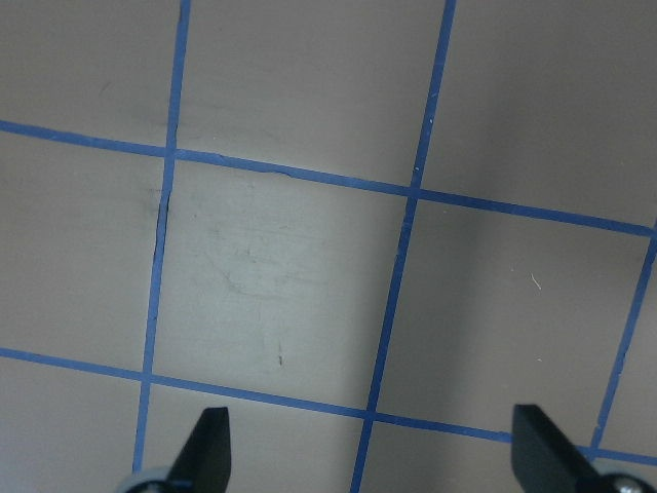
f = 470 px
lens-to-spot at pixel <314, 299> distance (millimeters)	485
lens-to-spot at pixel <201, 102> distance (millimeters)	454
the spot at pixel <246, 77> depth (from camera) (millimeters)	449
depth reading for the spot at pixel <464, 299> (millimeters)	480
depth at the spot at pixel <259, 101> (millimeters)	452
